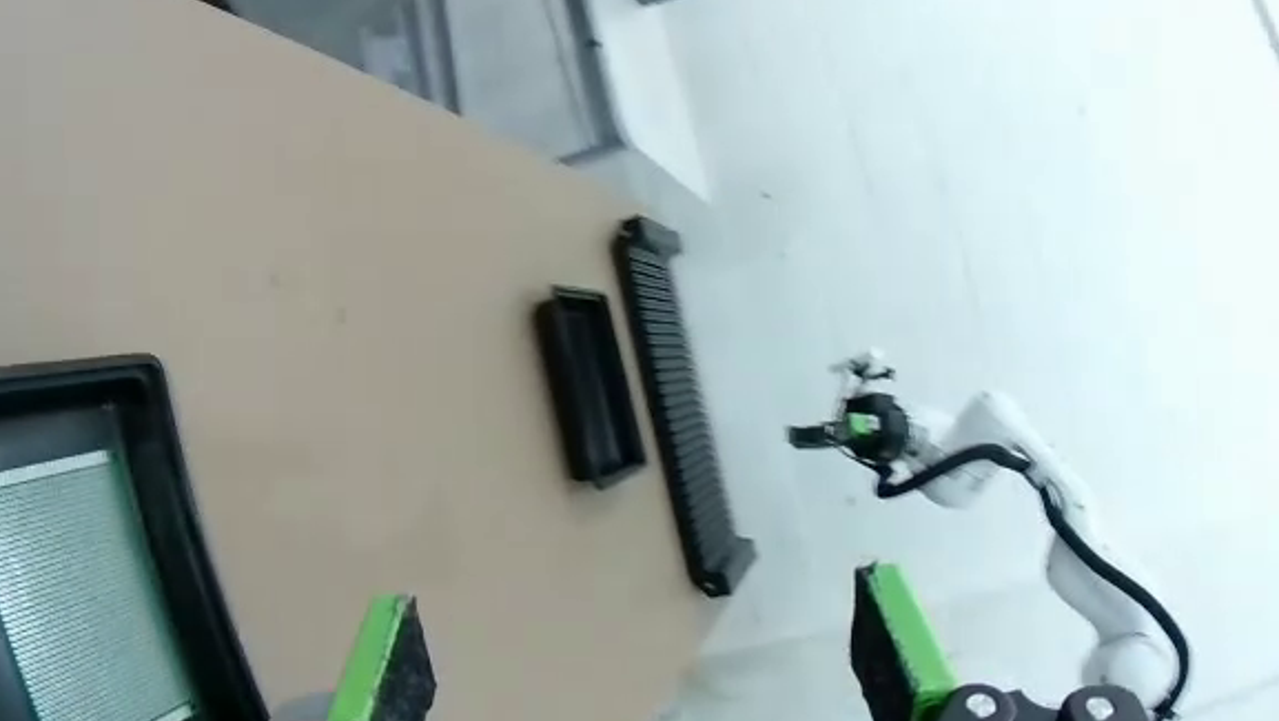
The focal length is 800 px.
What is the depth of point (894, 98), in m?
2.059
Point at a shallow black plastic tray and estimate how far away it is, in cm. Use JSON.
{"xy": [599, 447], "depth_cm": 77.3}
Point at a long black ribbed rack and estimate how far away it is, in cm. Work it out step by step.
Position in the image: (717, 553)
Endpoints: (638, 217), (729, 592)
Size in the image = √((729 − 638)² + (592 − 217)²) = 386 px
Real size ≈ 47.4 cm
Depth = focal length × real size ÷ size in the image = 800 × 47.4 ÷ 386 = 98.2 cm
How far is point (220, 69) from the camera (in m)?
0.390
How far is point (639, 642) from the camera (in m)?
0.756
